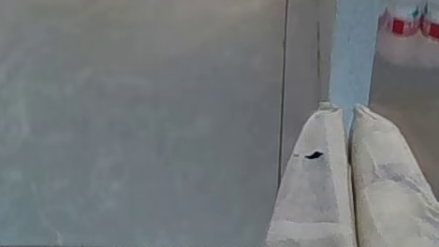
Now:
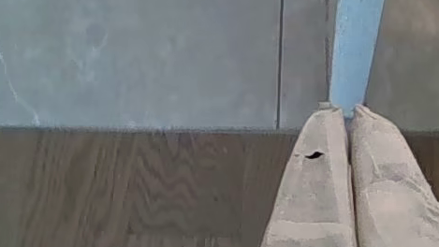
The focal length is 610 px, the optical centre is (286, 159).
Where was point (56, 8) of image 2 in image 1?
[85, 148]
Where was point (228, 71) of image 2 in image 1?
[233, 200]
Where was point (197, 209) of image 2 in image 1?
out of view
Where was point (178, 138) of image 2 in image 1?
out of view
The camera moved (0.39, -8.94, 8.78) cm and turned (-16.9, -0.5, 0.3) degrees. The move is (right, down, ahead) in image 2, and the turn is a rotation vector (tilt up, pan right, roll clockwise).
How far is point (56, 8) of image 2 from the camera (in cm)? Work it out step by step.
Match in image 1: (85, 148)
Lens distortion: small
Corrected for the turn = (85, 148) rotated by (16.9, 0.5, -0.3) degrees = (80, -37)
Disparity in y = -37 − 8 = -45 px
Pixels from centre = -37 − 159 = -196 px
Depth = (focal length × move down − pixels from centre × move ahead) / disparity = (610 × (-8.94) − (-196) × 8.78) / (-45) = (-5453.4 − (-1720.88)) / (-45) = -3732.52 / (-45) = 82.9 cm
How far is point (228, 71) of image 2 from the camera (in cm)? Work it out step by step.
Match in image 1: (233, 200)
Lens distortion: small
Corrected for the turn = (233, 200) rotated by (16.9, 0.5, -0.3) degrees = (237, 18)
Disparity in y = 18 − 71 = -53 px
Pixels from centre = 18 − 159 = -141 px
Depth = (focal length × move down − pixels from centre × move ahead) / disparity = (610 × (-8.94) − (-141) × 8.78) / (-53) = (-5453.4 − (-1237.98)) / (-53) = -4215.42 / (-53) = 79.5 cm
